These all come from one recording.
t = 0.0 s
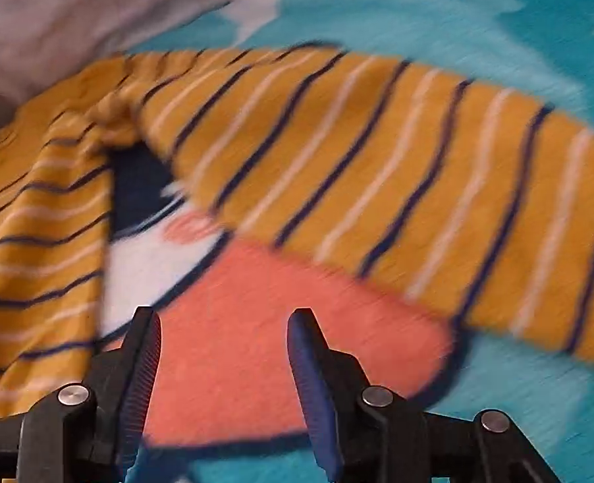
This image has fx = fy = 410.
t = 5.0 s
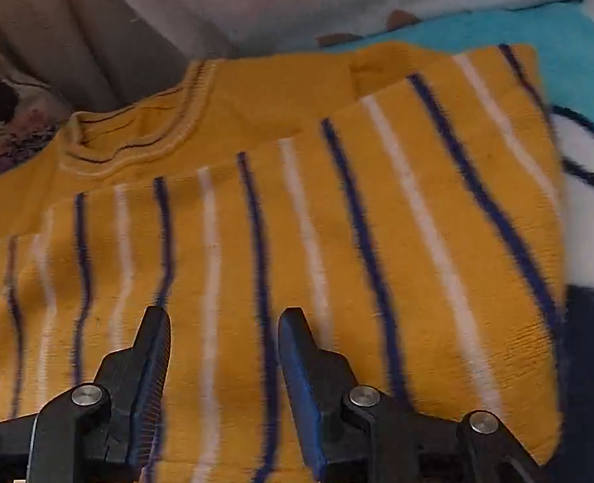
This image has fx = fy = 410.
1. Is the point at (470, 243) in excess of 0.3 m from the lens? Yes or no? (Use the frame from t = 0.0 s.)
no
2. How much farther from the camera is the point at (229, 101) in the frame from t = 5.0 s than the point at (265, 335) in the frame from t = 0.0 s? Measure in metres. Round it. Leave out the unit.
0.05
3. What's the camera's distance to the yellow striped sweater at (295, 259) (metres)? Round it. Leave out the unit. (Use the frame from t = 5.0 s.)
0.15
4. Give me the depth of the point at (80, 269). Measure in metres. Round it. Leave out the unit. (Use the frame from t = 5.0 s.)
0.18
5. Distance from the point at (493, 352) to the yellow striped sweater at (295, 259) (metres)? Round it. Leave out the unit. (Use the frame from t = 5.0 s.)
0.08
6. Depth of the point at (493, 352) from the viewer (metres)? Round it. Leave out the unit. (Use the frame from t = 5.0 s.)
0.10
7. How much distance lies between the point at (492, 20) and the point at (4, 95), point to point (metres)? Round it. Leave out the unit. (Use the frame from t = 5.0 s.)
0.35
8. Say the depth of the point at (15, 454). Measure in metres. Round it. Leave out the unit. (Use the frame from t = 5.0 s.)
0.06
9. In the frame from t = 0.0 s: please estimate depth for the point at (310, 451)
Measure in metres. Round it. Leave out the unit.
0.13
